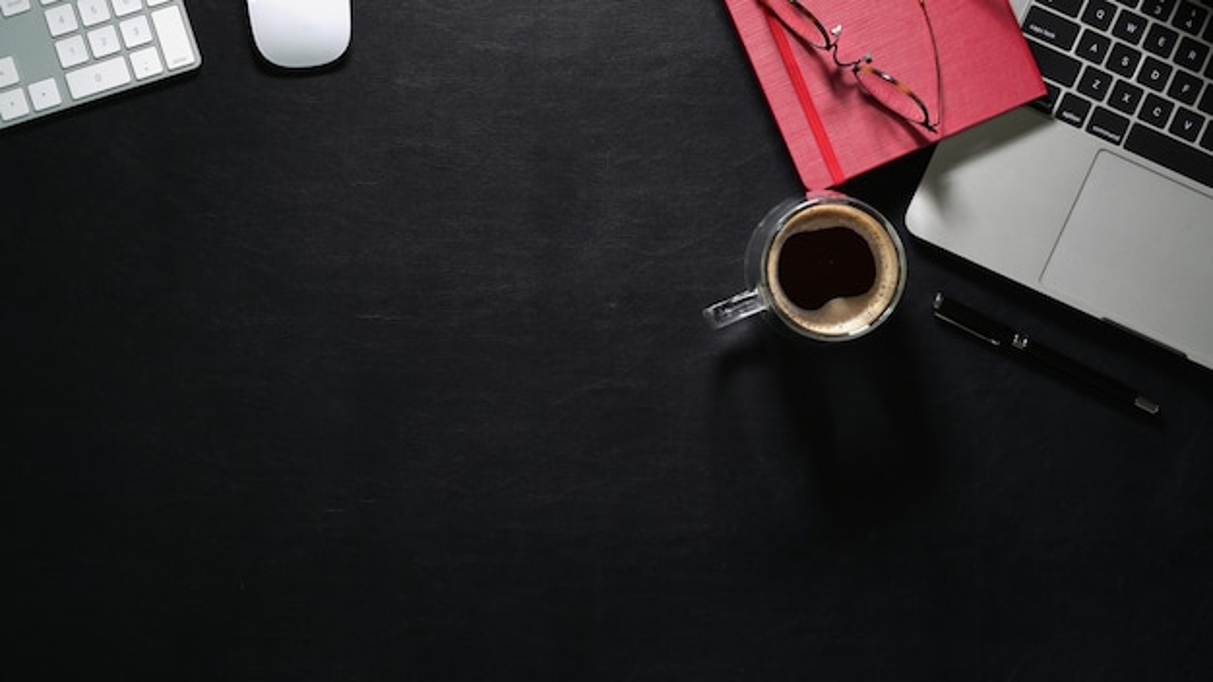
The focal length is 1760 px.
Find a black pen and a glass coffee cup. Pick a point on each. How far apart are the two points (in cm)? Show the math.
Black pen: at (1037, 353), depth ≈ 96.2 cm
Glass coffee cup: at (820, 270), depth ≈ 93.7 cm
Gap across the image ≈ 12.9 cm
Depth gap = 96.2 - 93.7 = 2.5 cm
Total distance = sqrt(gap across the image^2 + depth gap^2) = sqrt(12.9^2 + 2.5^2) = 13.1 cm
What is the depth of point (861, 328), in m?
0.932
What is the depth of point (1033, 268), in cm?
95.0
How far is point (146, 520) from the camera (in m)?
0.963
